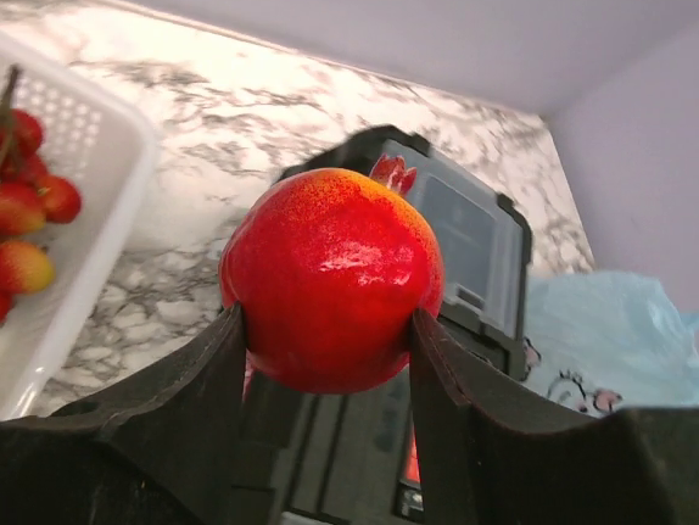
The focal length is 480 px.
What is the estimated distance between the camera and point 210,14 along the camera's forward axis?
0.554m

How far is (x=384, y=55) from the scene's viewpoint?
2.223 feet

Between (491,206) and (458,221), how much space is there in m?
0.045

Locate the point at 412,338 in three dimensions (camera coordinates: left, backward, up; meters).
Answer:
(-0.017, -0.127, -0.020)

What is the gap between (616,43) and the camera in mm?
750

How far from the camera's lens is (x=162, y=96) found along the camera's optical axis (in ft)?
1.636

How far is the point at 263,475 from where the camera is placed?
234mm

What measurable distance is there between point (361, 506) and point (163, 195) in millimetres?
345

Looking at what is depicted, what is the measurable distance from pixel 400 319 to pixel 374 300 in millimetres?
11

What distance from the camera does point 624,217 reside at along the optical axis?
2.717ft

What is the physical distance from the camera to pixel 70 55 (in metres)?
0.461

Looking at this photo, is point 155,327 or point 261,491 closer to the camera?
point 261,491

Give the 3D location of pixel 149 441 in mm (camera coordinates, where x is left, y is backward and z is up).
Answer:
(28, -66, -25)

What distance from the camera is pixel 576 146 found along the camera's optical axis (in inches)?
35.43

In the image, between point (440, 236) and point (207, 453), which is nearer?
point (207, 453)

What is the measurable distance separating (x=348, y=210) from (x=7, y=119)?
0.292 metres

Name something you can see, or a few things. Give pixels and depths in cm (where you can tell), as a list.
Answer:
- brown stem [4,118]: 30.6 cm
- white plastic mesh basket [93,194]

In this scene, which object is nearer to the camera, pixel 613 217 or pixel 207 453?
pixel 207 453
